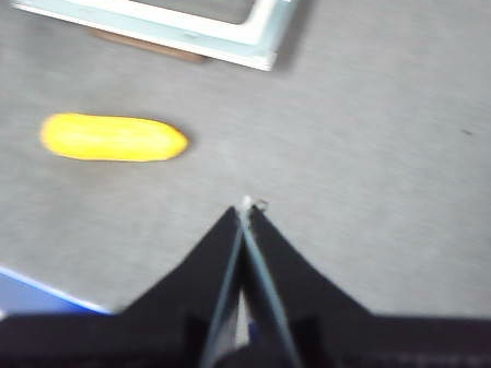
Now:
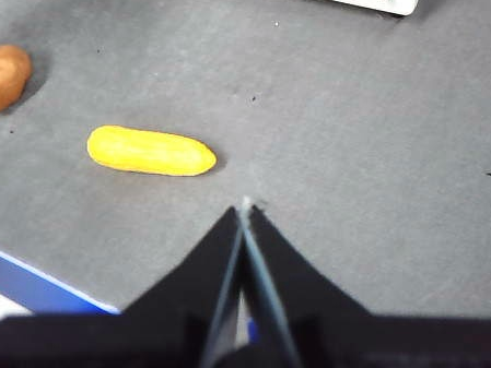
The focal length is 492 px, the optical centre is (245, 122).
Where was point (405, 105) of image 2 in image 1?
[377, 65]
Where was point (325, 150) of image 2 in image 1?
[298, 120]
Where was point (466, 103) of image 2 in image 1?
[439, 58]
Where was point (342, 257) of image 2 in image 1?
[323, 231]
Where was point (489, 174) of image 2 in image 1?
[468, 133]
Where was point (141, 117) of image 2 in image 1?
[101, 100]
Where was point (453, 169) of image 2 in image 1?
[429, 130]
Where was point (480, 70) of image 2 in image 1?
[452, 21]
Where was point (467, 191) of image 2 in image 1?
[445, 152]
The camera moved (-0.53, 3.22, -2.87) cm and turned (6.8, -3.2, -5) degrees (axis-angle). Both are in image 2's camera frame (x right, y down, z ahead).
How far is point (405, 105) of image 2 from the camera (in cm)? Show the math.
Match in image 1: (377, 65)
Lens distortion: small
With the camera's turn undone = (377, 65) rotated by (-6.8, 3.2, 5) degrees = (408, 136)
Disparity in y = 136 - 105 = 31 px
Pixels from centre = 136 - 122 = 14 px
Depth = (focal length * move down - pixels from centre * move ahead) / disparity = (492 * 3.22 - 14 * (-2.87)) / 31 = (1584.24 - (-40.18)) / 31 = 1624.42 / 31 = 52.4 cm
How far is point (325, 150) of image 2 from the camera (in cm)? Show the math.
Match in image 1: (298, 120)
Lens distortion: small
With the camera's turn undone = (298, 120) rotated by (-6.8, 3.2, 5) degrees = (324, 185)
Disparity in y = 185 - 150 = 35 px
Pixels from centre = 185 - 122 = 63 px
Depth = (focal length * move down - pixels from centre * move ahead) / disparity = (492 * 3.22 - 63 * (-2.87)) / 35 = (1584.24 - (-180.81)) / 35 = 1765.05 / 35 = 50.4 cm
